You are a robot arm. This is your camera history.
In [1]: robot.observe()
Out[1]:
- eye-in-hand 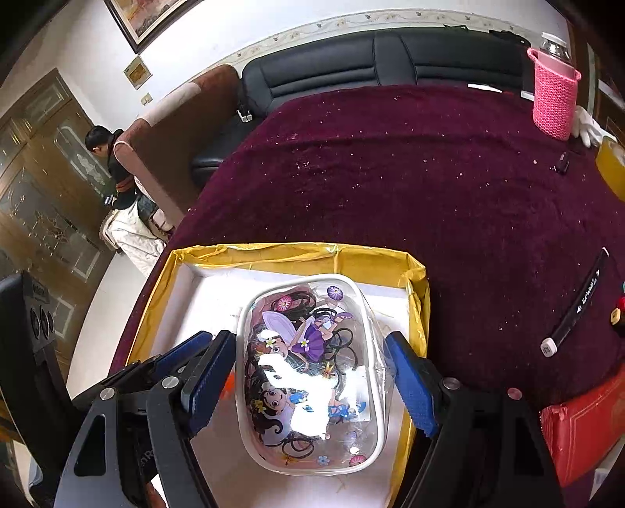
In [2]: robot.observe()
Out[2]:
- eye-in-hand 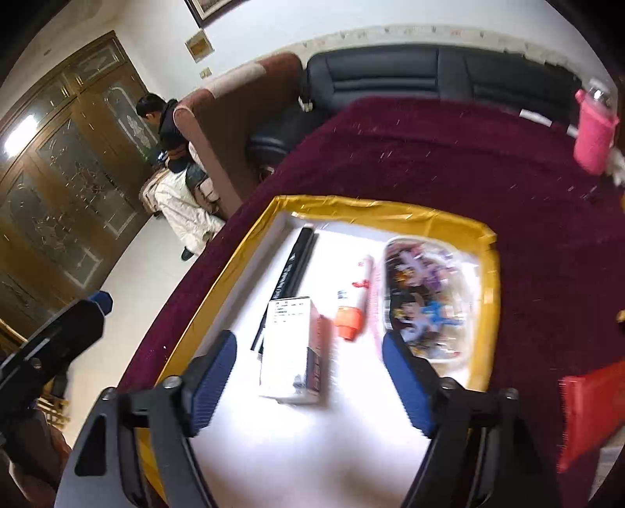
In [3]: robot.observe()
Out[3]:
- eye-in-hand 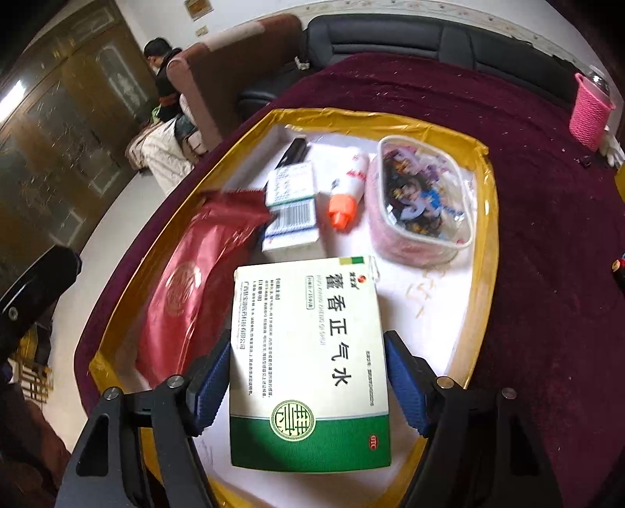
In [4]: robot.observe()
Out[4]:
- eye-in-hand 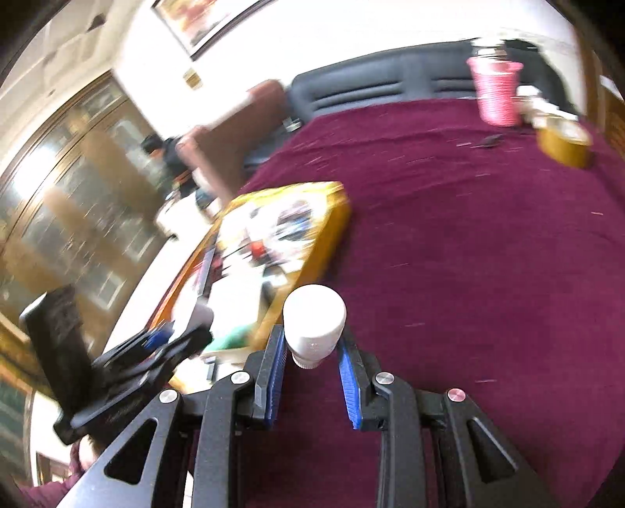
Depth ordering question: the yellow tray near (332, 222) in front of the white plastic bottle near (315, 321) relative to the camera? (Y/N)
N.
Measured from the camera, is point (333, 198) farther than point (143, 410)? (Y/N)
Y.
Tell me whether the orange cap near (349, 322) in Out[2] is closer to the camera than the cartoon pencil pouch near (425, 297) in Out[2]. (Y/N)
N.
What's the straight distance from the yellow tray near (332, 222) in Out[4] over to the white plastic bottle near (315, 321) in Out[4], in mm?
223 millimetres.
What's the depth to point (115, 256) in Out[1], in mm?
2148 millimetres.
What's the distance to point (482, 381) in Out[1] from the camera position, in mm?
112 millimetres.
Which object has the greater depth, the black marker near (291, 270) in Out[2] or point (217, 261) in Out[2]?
Point (217, 261) in Out[2].
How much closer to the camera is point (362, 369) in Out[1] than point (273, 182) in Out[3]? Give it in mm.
79 millimetres.
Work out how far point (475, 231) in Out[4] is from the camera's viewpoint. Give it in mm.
222 millimetres.
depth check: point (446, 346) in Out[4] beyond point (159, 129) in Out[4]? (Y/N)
N.
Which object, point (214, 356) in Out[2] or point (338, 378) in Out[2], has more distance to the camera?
Point (338, 378) in Out[2].
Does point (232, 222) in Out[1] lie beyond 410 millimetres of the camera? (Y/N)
N.
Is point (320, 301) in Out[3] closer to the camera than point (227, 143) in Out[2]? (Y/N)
Y.
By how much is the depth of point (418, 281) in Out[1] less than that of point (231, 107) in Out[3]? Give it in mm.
918 millimetres.
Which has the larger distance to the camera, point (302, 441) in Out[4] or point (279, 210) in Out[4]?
Point (279, 210) in Out[4].
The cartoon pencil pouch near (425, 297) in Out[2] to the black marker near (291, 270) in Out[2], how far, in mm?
123 millimetres.
